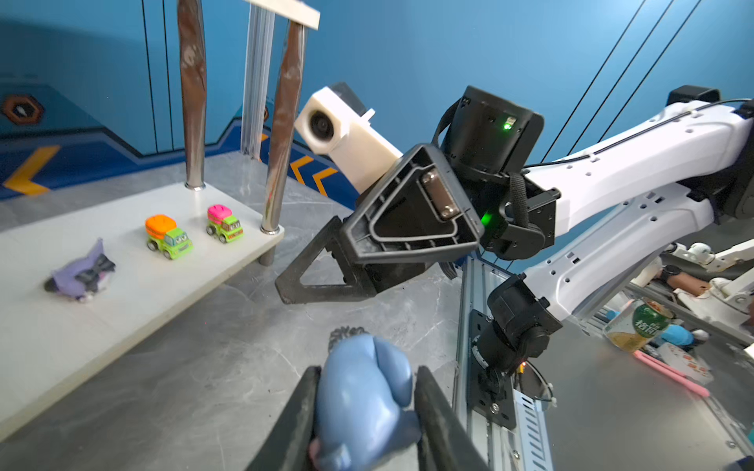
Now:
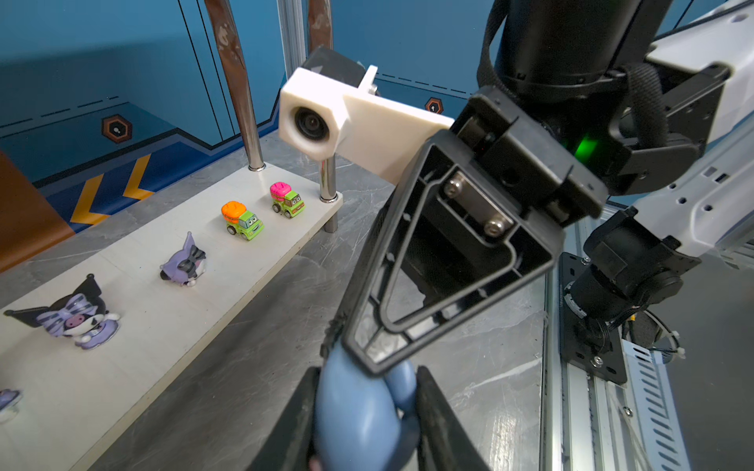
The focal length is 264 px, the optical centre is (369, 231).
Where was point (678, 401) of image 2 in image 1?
[551, 444]
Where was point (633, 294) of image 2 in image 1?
[517, 344]
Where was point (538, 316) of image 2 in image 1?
[451, 365]
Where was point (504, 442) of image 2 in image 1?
out of view
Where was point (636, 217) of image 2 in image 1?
[524, 280]
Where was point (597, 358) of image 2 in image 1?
[495, 405]
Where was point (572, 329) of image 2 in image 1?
[477, 379]
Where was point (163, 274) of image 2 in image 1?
[49, 284]
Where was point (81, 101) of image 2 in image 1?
out of view
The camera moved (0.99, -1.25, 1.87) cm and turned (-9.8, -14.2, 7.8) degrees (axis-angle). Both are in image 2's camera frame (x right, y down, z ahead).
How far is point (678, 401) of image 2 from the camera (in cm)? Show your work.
Same point in image 1: (551, 444)
Lens distortion: small, but non-square pixels can throw off triangulation
Estimated depth ≈ 31.7 cm
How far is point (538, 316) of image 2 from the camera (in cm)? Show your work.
Same point in image 1: (451, 365)
Lens distortion: small
Without the rotation = (451, 365) rotated by (9.8, 14.2, -7.8) degrees = (538, 307)
Shift in y = 307 - 316 = -9 px, too small to triangulate
Estimated depth ≈ 38.5 cm
